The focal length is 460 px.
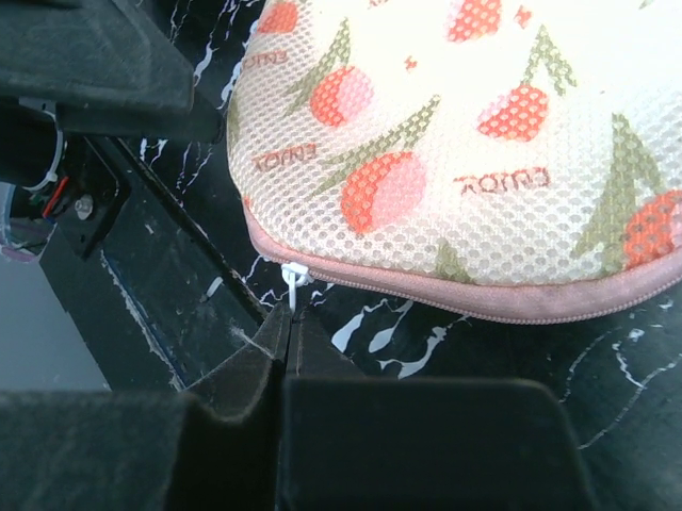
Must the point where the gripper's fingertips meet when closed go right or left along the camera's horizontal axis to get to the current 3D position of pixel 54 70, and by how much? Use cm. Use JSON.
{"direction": "left", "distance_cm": 5.7}

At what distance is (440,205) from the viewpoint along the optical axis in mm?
121

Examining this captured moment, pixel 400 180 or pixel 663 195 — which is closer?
pixel 663 195

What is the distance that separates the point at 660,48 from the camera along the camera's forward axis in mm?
119

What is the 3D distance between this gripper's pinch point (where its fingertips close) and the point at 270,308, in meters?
0.099

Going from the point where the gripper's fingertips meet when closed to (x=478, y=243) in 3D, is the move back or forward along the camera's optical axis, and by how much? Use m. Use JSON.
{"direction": "back", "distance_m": 0.034}

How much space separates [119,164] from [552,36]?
11.79 inches

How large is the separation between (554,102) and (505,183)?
0.092 ft

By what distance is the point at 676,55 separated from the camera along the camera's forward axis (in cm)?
11.7

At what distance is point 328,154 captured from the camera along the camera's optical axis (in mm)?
140

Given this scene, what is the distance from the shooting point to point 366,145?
13.9 cm

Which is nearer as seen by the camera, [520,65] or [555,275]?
[555,275]

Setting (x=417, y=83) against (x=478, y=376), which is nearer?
(x=417, y=83)

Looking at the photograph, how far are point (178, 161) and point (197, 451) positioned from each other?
282 mm

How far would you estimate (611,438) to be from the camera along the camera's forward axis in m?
0.162

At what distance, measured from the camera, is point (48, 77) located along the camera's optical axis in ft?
0.370

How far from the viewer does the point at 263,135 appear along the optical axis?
0.149 meters

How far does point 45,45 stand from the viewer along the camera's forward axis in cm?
11.3

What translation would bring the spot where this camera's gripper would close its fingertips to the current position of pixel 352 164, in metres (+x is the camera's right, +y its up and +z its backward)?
(0.019, 0.046, 0.012)

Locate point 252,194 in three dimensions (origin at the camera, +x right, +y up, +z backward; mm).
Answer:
(-27, 19, -139)

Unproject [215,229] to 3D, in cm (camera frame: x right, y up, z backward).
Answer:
(-7.4, 1.5, -27.0)

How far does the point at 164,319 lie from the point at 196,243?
0.175 feet

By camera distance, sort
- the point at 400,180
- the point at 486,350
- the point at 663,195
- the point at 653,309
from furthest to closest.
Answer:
the point at 486,350
the point at 653,309
the point at 400,180
the point at 663,195

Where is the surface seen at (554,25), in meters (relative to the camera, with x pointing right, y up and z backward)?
(0.060, 0.065, -0.133)

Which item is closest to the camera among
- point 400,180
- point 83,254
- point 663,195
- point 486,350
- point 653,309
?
point 663,195

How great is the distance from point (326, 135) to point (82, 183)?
278 millimetres

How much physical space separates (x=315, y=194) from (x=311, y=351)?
0.171 ft
